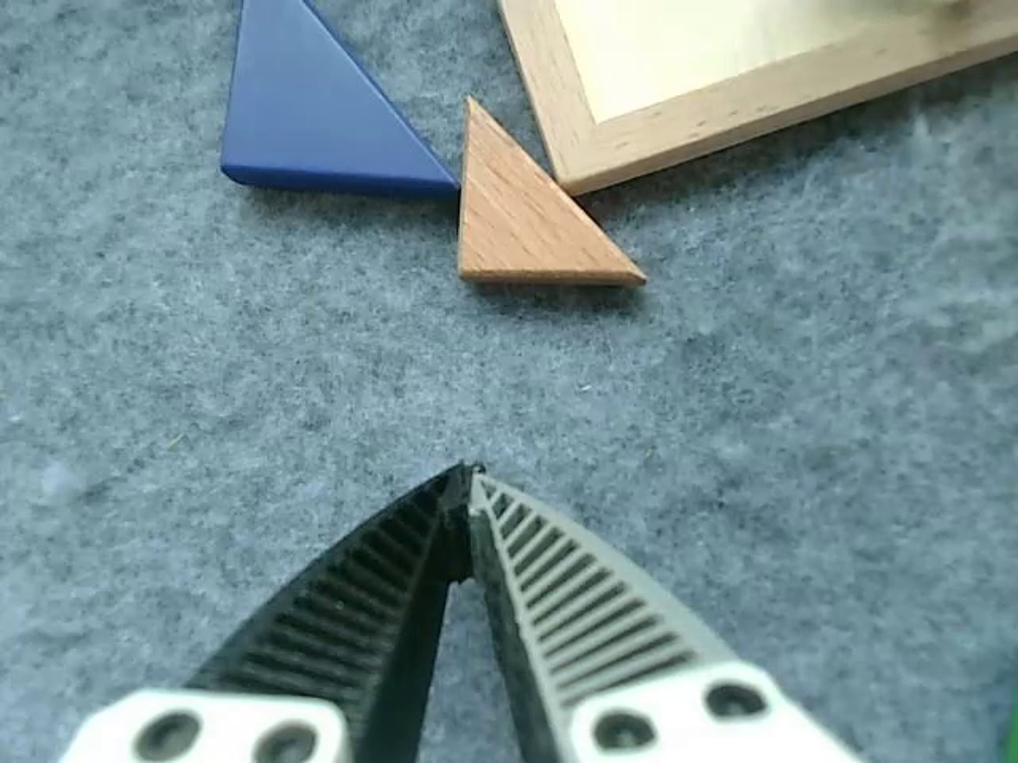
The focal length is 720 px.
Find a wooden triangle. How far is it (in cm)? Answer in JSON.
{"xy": [525, 221], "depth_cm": 13.0}
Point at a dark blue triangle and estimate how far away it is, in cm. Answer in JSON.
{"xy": [317, 113], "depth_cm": 13.7}
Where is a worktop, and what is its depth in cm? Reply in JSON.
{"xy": [193, 364], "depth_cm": 14.6}
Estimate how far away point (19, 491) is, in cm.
14.8
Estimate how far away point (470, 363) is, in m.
0.138
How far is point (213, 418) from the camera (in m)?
0.144
